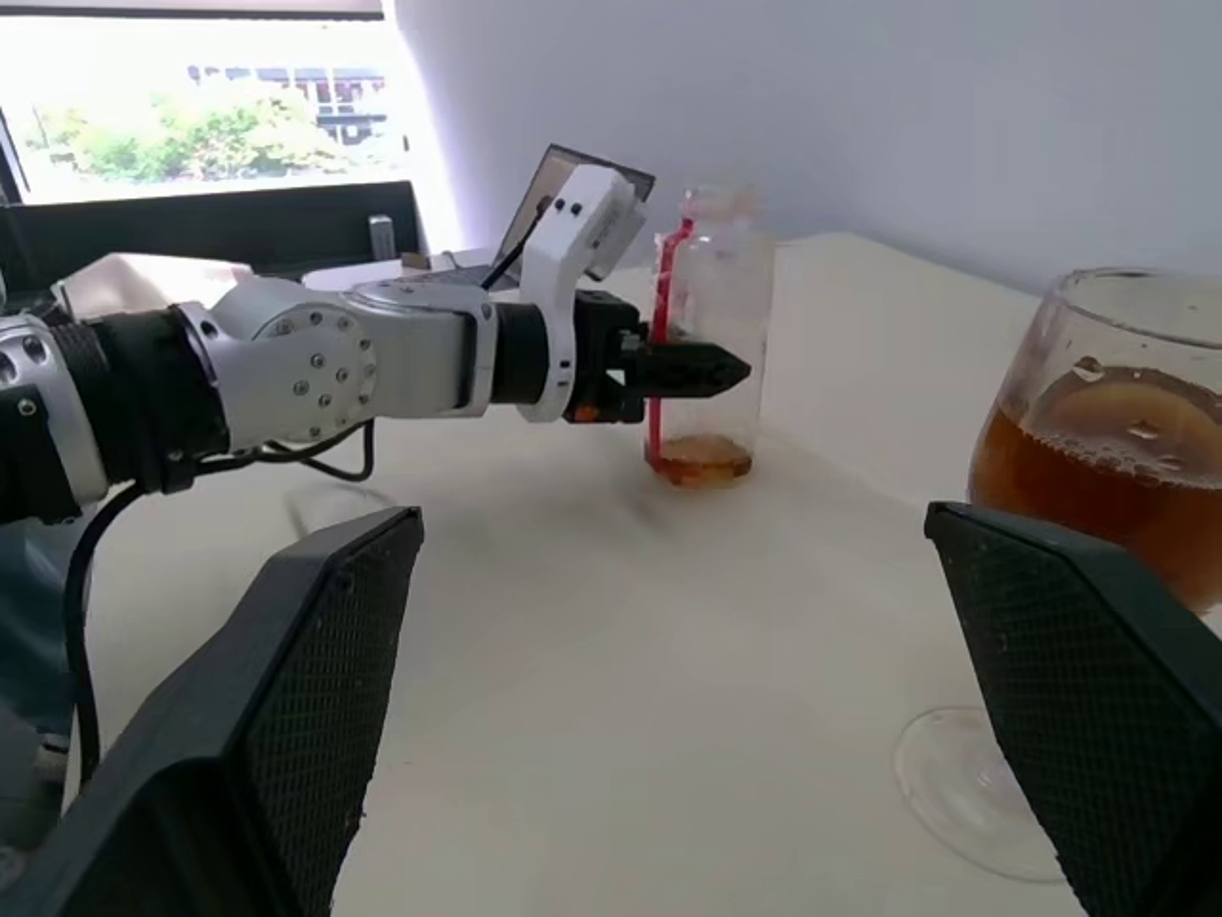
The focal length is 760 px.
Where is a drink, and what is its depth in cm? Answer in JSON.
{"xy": [697, 463], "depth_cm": 40.8}
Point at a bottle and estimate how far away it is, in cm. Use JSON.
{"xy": [715, 262], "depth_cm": 35.7}
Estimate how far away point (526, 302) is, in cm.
35.5
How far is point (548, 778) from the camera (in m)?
0.261
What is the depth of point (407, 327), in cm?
31.3
